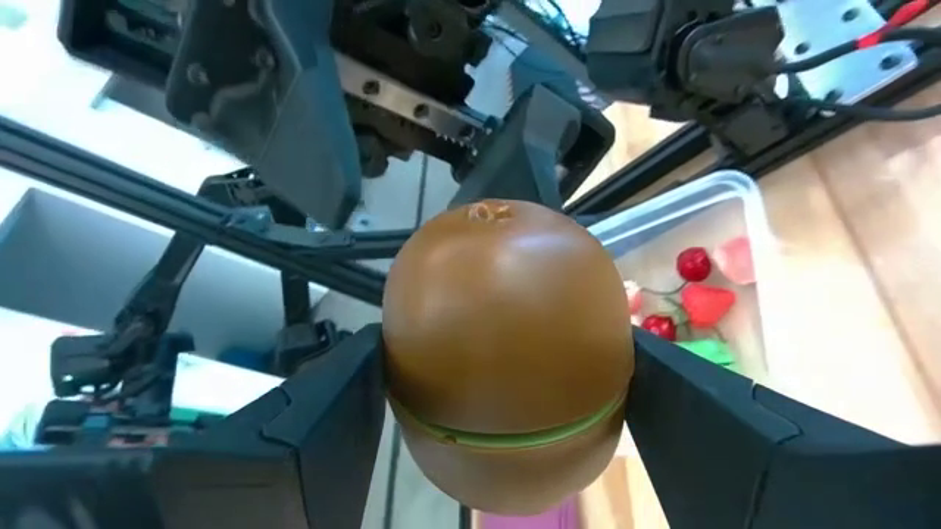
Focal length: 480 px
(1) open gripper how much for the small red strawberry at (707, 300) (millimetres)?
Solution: 30
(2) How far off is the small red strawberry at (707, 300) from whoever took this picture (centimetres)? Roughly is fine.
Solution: 32
